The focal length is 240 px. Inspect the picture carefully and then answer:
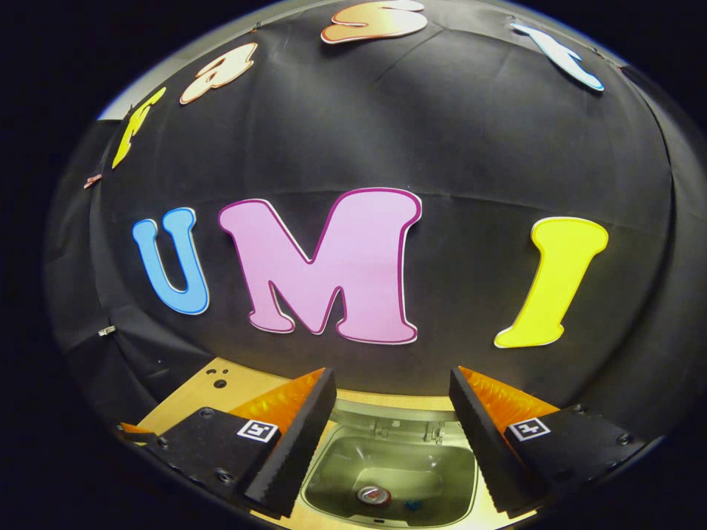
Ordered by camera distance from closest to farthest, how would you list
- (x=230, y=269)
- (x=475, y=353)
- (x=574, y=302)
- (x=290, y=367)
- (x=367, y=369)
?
(x=574, y=302), (x=475, y=353), (x=230, y=269), (x=367, y=369), (x=290, y=367)

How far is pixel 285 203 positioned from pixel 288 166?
0.218 ft

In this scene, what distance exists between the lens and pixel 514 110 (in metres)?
0.20

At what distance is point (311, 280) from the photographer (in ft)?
1.29

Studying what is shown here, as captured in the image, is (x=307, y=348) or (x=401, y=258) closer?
(x=401, y=258)

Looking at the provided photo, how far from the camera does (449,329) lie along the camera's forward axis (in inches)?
14.70

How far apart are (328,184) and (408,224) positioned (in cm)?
13.4

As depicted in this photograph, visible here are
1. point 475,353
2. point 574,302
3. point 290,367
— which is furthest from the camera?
point 290,367

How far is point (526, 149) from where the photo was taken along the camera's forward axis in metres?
0.22

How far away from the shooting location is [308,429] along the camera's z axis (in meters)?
0.08

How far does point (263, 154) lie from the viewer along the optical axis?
1.075 feet

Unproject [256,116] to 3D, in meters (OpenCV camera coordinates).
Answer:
(-0.181, -0.286, 0.301)

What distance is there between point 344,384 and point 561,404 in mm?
726

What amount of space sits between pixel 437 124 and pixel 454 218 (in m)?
0.16

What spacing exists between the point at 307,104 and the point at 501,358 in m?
0.64

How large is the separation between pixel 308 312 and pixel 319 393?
0.32m

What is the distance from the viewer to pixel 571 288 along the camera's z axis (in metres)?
0.27

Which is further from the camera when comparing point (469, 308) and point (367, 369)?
point (367, 369)

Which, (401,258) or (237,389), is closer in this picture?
(401,258)

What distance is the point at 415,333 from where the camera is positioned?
0.39 meters

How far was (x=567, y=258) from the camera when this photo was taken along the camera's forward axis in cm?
25.4

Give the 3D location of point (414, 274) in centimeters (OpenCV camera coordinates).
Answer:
(9.1, 1.7, 34.5)

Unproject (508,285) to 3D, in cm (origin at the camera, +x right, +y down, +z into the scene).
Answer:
(24.1, 3.5, 30.9)
